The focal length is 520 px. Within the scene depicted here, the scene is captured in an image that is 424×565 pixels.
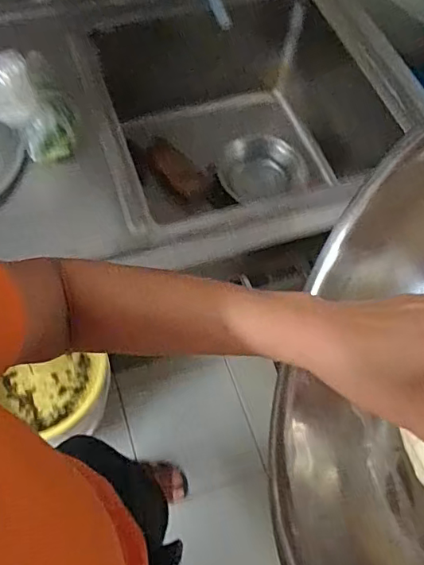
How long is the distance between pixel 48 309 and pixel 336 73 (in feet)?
3.64

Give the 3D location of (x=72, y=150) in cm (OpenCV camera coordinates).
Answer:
(-22.0, -20.8, 79.0)

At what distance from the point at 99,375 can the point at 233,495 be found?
19.88 inches

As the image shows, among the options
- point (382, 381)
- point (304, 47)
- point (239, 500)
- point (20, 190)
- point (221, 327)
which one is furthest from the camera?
point (239, 500)

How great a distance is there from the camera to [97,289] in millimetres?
372

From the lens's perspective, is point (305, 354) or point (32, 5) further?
point (32, 5)

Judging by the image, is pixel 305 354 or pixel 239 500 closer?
pixel 305 354

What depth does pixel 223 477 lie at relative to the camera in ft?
4.63

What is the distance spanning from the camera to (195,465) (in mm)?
1434

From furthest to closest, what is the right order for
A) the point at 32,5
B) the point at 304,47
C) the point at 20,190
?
the point at 304,47 > the point at 32,5 > the point at 20,190

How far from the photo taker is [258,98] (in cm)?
121.7

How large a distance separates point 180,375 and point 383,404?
1136 millimetres

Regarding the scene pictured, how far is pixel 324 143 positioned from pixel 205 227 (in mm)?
717

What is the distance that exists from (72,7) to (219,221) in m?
0.59

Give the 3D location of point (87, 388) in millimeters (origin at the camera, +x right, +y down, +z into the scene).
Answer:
(-283, 239, 1176)

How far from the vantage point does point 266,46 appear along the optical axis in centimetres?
124.7

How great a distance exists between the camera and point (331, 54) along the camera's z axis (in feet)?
3.96

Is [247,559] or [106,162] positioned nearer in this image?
[106,162]

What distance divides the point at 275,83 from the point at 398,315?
1.13 metres

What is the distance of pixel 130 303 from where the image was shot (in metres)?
0.37

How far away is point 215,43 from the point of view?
1.26 m

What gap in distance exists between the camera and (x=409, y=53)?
1.38 meters

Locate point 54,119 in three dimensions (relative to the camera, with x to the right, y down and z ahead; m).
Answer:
(-0.240, -0.248, 0.758)
